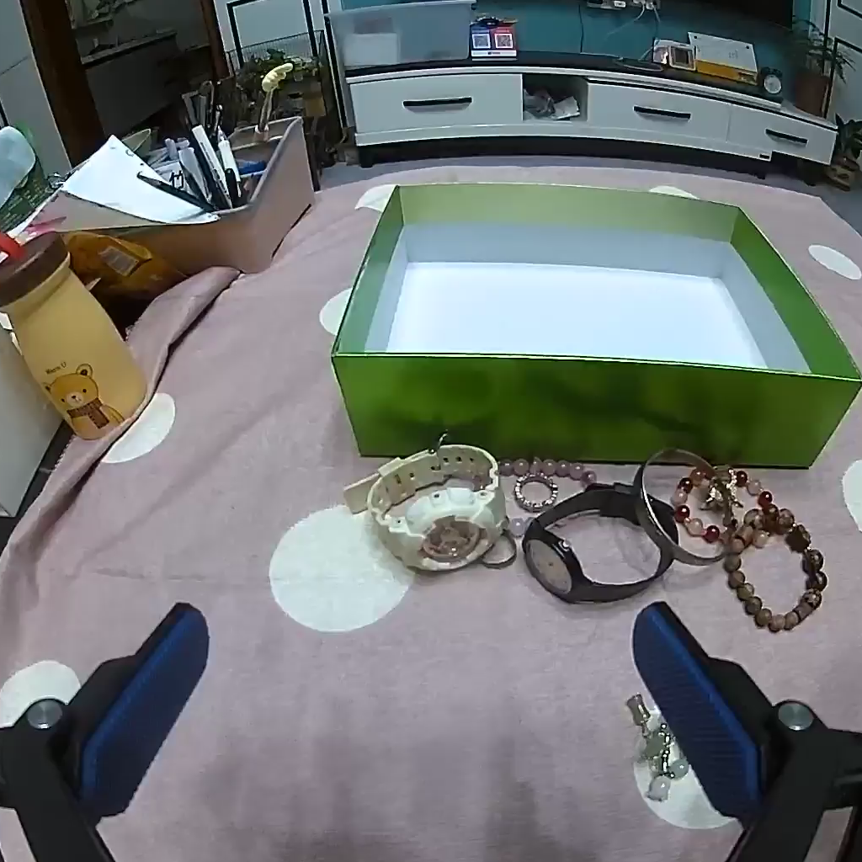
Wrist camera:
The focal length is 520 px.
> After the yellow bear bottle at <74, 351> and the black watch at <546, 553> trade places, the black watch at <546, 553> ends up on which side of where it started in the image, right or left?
Left
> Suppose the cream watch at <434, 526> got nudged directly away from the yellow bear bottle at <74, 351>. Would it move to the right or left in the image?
Right
